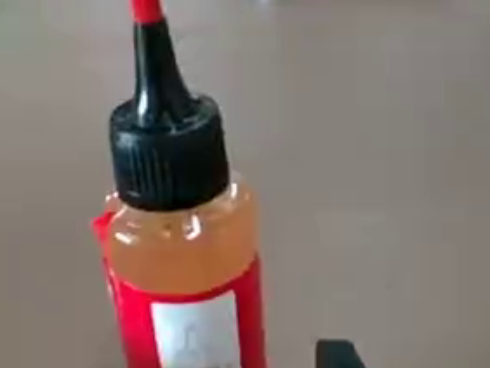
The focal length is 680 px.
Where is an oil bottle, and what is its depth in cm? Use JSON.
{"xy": [178, 228], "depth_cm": 12.6}
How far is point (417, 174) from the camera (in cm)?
28.9
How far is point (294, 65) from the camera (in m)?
0.416
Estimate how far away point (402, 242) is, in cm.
24.8
